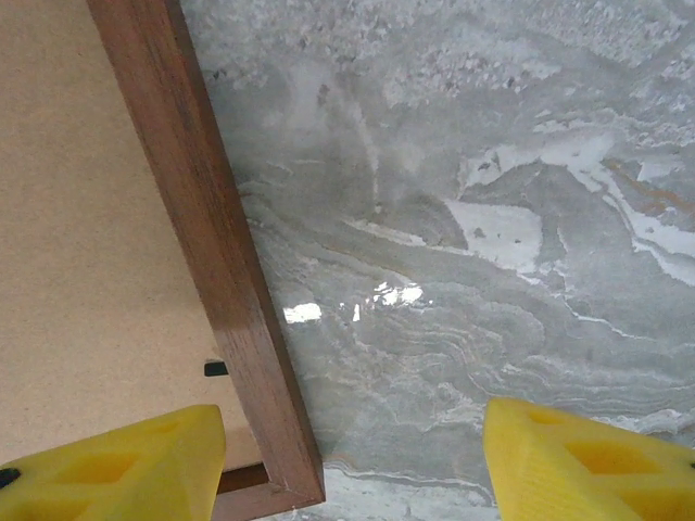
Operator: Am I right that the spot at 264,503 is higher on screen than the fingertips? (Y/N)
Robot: N.
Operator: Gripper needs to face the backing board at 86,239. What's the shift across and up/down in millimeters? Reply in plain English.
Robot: About 74 mm to the left and 28 mm up.
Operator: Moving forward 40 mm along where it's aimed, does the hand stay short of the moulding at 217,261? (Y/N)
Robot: N.
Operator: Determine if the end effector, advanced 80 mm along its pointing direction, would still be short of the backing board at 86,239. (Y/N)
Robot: N.
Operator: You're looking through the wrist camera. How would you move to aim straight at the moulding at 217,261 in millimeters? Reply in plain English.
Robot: I'd say 35 mm to the left and 25 mm up.
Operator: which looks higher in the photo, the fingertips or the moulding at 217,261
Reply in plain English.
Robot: In the photo, the moulding at 217,261 appears higher than the fingertips.
